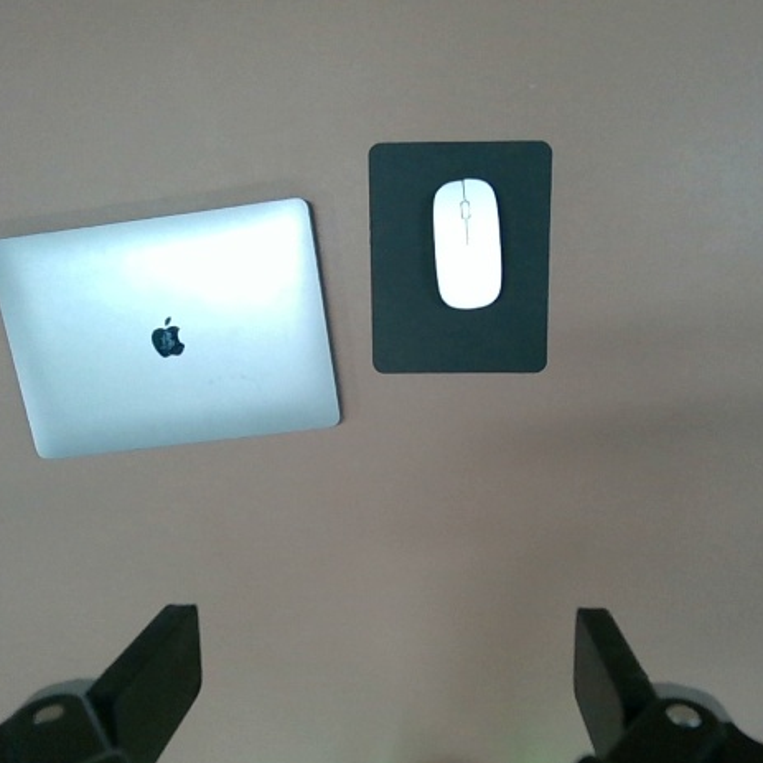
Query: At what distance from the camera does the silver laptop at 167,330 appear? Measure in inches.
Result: 23.5
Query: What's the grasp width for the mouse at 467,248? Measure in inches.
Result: 2.3
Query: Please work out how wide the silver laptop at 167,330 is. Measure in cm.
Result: 21.0
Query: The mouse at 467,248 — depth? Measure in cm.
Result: 56.6
